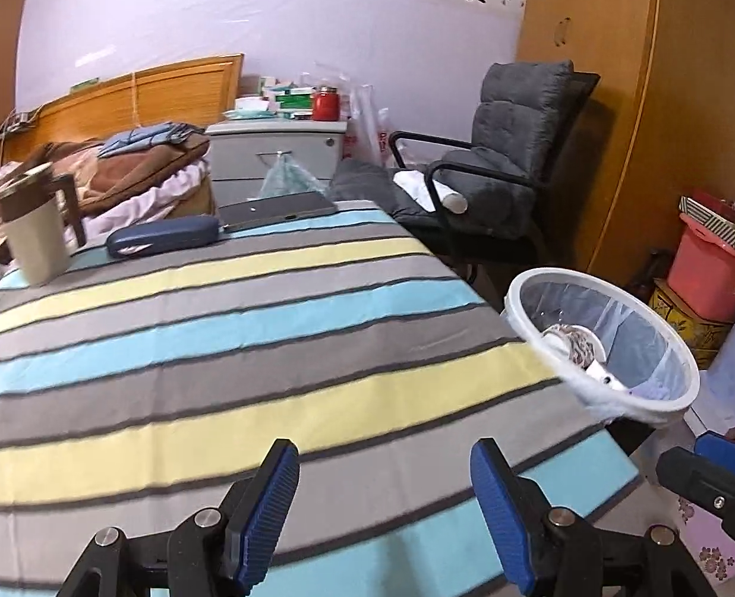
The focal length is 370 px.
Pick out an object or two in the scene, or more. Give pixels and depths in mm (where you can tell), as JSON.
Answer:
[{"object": "black chair", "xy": [500, 183], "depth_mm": 701}, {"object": "grey tablet", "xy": [276, 208], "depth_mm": 477}, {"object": "striped table", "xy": [183, 362], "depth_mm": 237}, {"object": "brown lid", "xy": [23, 192]}, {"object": "cup", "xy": [579, 344], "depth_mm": 306}, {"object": "dark blue case", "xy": [163, 236], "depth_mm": 370}]

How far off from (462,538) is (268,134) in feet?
3.32

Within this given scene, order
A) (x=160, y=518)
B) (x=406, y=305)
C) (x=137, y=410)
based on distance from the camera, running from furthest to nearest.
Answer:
(x=406, y=305) → (x=137, y=410) → (x=160, y=518)

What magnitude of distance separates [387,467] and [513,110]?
2.620ft

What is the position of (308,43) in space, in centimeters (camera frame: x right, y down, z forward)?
(-23.7, -98.6, 114.0)

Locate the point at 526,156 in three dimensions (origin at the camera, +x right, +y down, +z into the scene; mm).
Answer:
(321, -307, 673)

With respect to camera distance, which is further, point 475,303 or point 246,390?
point 475,303

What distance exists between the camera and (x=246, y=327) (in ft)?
0.90

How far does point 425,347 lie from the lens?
27.2 centimetres

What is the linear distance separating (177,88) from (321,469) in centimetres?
148.7

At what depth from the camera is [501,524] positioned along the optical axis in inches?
2.97

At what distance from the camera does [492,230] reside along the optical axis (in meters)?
0.75

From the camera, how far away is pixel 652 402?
227mm

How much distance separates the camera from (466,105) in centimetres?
127.9

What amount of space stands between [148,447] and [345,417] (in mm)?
123

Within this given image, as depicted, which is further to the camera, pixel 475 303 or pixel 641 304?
pixel 641 304

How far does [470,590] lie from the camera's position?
12.2 centimetres

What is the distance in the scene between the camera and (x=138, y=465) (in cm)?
16.2
